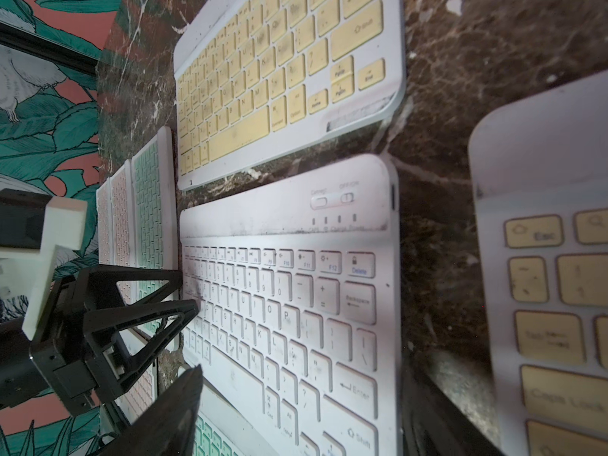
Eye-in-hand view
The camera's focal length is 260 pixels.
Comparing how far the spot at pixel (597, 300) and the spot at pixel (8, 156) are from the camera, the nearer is the spot at pixel (597, 300).
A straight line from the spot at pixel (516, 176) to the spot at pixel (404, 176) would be 4 cm long.
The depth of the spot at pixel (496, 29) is 10 cm.
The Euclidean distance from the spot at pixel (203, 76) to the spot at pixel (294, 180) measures 16 cm.
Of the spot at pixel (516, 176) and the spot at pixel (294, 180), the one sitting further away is the spot at pixel (294, 180).
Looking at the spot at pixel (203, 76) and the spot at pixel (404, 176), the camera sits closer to the spot at pixel (404, 176).
